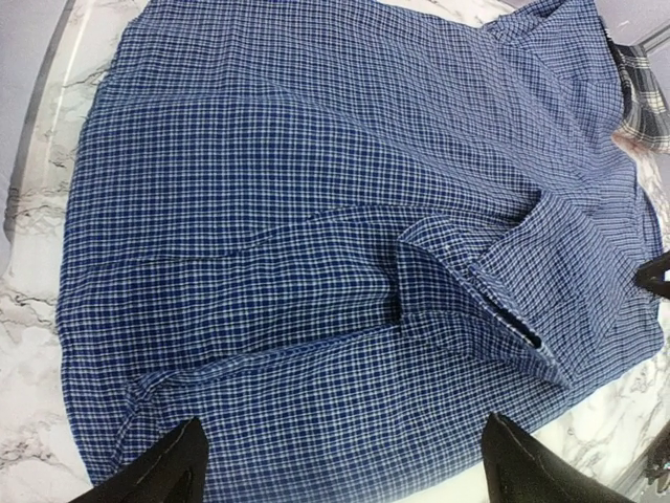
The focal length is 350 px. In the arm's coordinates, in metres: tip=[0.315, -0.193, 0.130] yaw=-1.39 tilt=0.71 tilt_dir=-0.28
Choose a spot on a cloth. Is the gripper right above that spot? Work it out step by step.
Cloth: at (361, 227)
Where the gripper would land: (278, 386)
Error right in the picture ≈ 0.058 m
Error up in the picture ≈ 0.100 m
Picture right, in the arm's axes = (cos(yaw), sin(yaw)) = (cos(-1.39), sin(-1.39)) = (0.180, -0.984)
Picture up, in the arm's axes = (-sin(yaw), cos(yaw)) = (0.984, 0.180)
Move = error right × picture right + error up × picture up = 0.058 × (0.180, -0.984) + 0.100 × (0.984, 0.180) = (0.109, -0.039) m
New position = tip + move = (0.315, -0.193) + (0.109, -0.039) = (0.424, -0.232) m
Length of the move = √(0.109² + (-0.039)²) = 0.116 m
Lined up (within 0.02 m)? 0.116 ≥ 0.02, so no
